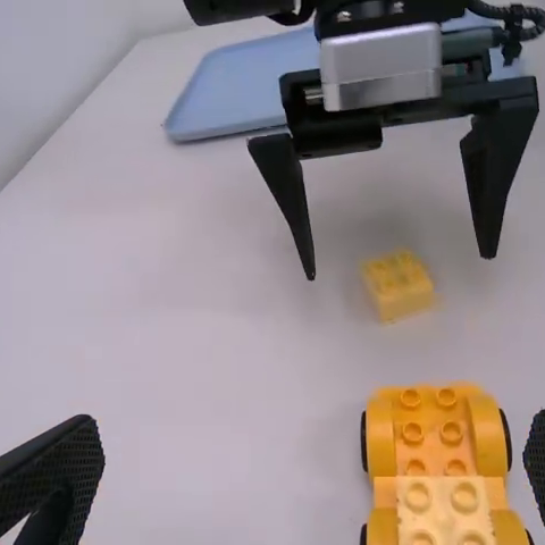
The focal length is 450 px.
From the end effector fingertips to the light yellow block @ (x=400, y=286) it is 7 in.
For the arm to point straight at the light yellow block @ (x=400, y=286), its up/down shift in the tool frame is 2 in down.
